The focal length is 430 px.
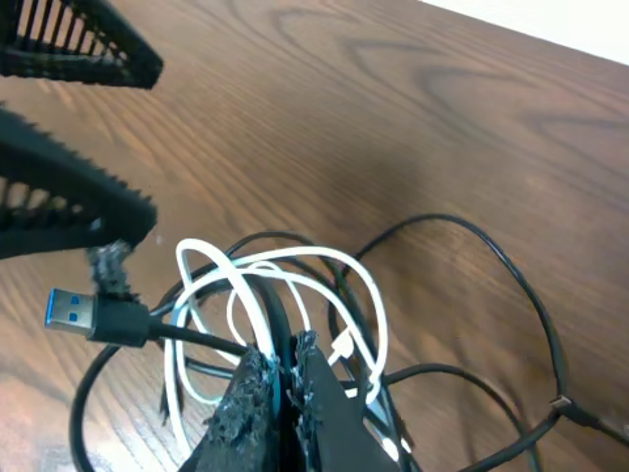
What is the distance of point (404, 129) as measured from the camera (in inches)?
15.98

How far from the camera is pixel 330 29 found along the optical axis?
0.48m

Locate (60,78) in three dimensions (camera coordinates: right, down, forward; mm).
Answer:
(-108, -67, 169)

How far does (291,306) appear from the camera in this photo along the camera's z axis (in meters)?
0.33

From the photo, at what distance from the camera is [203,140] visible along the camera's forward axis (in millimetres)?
421

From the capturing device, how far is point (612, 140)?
381 mm

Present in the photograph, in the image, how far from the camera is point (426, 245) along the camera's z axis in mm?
347

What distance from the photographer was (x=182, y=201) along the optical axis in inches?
15.27

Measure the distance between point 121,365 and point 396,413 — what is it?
20.7cm

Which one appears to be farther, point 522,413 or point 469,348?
point 469,348

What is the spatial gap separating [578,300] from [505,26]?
0.30m

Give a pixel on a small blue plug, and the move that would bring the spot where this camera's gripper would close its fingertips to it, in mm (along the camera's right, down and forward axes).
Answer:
(72, 311), offset (-62, -12, 25)

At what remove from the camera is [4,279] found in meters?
0.36

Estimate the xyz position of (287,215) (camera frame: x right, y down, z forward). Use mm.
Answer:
(-24, -18, 371)

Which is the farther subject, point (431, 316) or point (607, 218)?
point (607, 218)

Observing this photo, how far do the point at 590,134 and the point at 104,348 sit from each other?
44.5 centimetres

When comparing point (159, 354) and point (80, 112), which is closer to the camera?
point (159, 354)

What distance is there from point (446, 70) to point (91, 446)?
0.46 m
